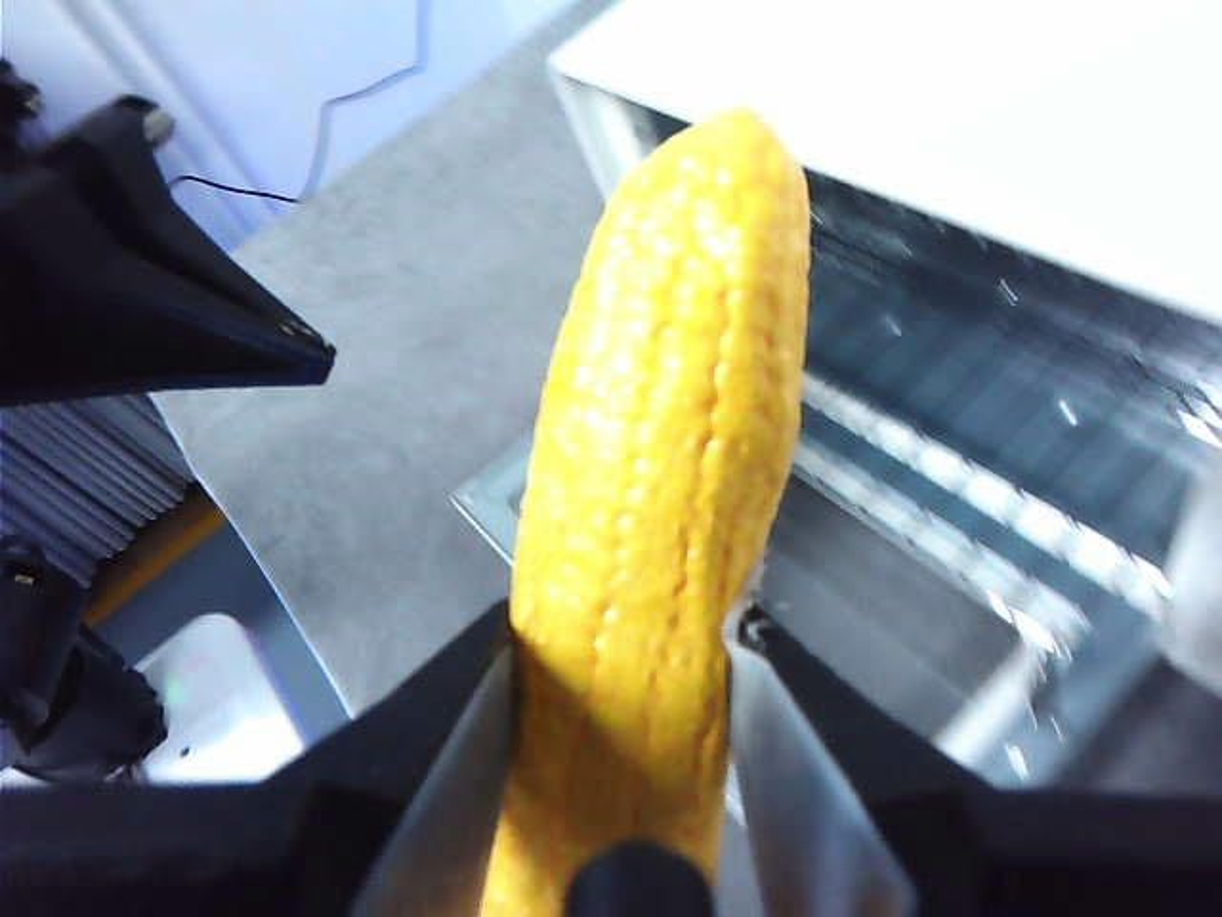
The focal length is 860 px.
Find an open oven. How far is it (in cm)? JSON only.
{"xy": [991, 383], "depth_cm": 44.5}
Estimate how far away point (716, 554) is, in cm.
11.2
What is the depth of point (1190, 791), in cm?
32.6
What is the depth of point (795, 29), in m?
0.34
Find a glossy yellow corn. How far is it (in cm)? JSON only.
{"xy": [659, 476], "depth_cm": 11.0}
